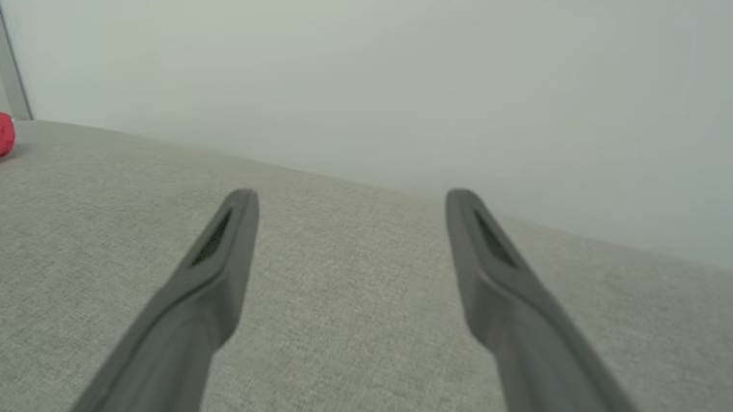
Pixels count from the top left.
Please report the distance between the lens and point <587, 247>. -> The camera is 354 millimetres from point <587, 247>.
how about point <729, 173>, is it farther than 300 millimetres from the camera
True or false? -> true
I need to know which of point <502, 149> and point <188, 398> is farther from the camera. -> The more distant is point <502, 149>.
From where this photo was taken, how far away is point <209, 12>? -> 618 millimetres or so.
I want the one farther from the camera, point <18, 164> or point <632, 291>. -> Point <18, 164> is farther.
